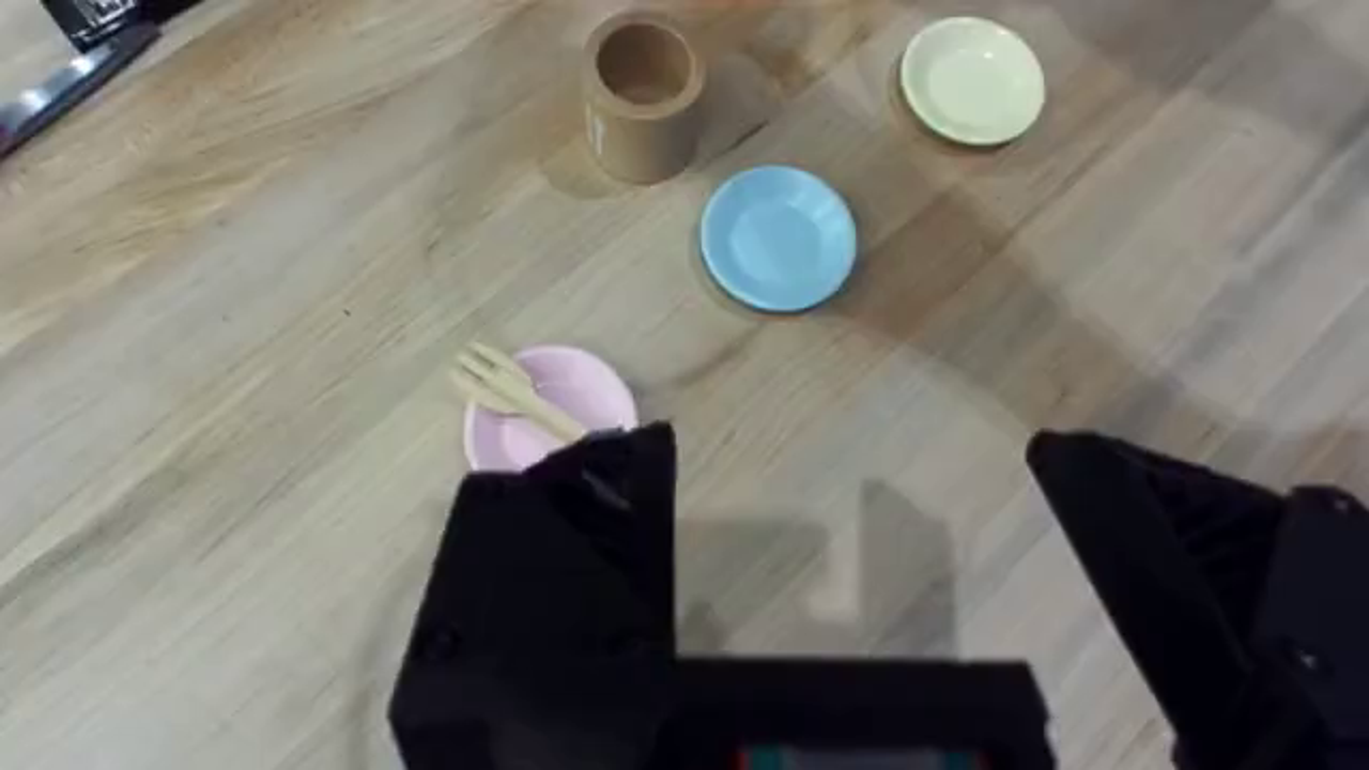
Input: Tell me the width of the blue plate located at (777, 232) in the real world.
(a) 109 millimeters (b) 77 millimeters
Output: b
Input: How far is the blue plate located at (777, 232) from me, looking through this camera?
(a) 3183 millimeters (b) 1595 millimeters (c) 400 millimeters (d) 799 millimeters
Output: c
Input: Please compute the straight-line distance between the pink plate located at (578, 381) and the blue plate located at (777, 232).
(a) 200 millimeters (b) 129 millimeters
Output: b
